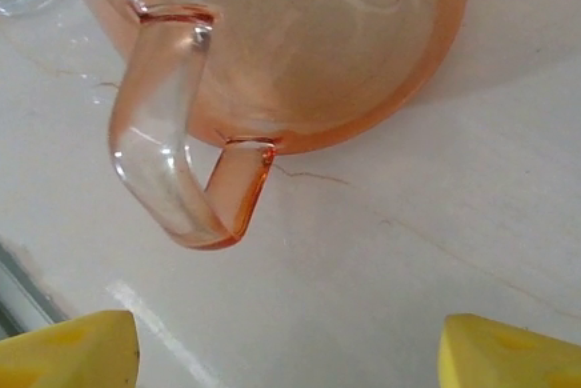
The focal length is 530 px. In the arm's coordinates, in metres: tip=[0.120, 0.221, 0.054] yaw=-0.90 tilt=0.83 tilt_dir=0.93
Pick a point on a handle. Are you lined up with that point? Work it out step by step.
Handle: at (205, 218)
Spot straight below the gripper: (336, 334)
Error right in the picture ≈ -0.013 m
Error up in the picture ≈ 0.021 m
Picture right, in the arm's axes = (cos(yaw), sin(yaw)) = (cos(-0.90), sin(-0.90)) = (0.622, -0.783)
Picture up, in the arm's axes = (-sin(yaw), cos(yaw)) = (0.783, 0.622)
Move = error right * picture right + error up * picture up = -0.013 * (0.622, -0.783) + 0.021 * (0.783, 0.622) = (0.008, 0.023) m
Goal = tip + move = (0.120, 0.221) + (0.008, 0.023) = (0.128, 0.244) m
Distance to move = sqrt(0.008^2 + 0.023^2) = 0.024 m
Lined up (within 0.02 m)? 0.024 >= 0.02, so no
